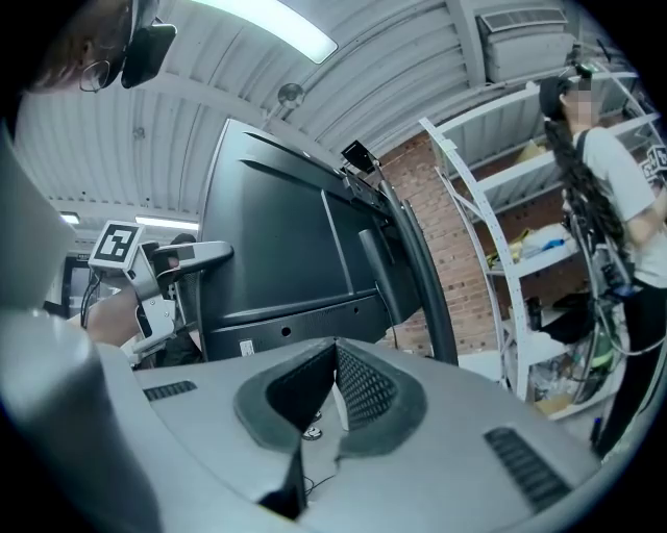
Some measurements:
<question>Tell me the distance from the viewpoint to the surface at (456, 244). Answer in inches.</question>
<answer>42.9 in from the camera.</answer>
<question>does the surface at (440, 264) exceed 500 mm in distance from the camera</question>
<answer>Yes</answer>
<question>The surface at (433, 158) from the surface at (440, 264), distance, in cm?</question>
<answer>Somewhere around 100.4 cm.</answer>
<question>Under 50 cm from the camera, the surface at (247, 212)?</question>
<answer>Yes</answer>
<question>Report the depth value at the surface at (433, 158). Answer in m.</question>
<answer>Close to 1.180 m.</answer>
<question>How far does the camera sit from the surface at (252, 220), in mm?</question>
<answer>Its depth is about 220 mm.</answer>
